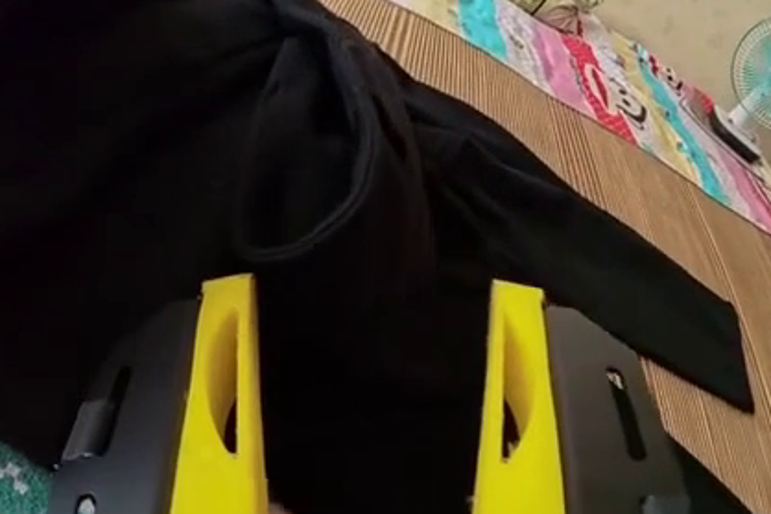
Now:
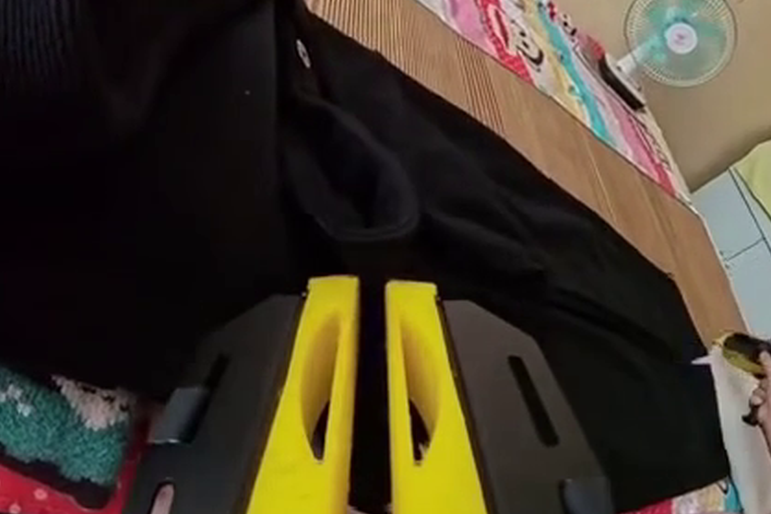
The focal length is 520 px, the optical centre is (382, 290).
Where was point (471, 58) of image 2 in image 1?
[566, 121]
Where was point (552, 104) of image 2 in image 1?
[658, 164]
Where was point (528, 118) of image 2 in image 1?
[631, 181]
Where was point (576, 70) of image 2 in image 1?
[684, 126]
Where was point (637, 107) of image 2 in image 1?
[752, 160]
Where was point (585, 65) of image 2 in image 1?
[694, 120]
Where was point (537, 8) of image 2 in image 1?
[638, 64]
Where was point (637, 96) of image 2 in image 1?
[751, 149]
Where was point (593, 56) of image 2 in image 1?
[701, 109]
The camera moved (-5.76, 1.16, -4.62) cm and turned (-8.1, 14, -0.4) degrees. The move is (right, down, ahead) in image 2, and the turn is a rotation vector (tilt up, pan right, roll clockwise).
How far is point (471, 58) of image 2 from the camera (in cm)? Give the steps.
Same point in image 1: (566, 121)
Lens distortion: too large to triangulate
Depth ~ 110.5 cm
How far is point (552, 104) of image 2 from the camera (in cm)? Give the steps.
Same point in image 1: (658, 164)
Lens distortion: too large to triangulate
Depth ~ 128.8 cm
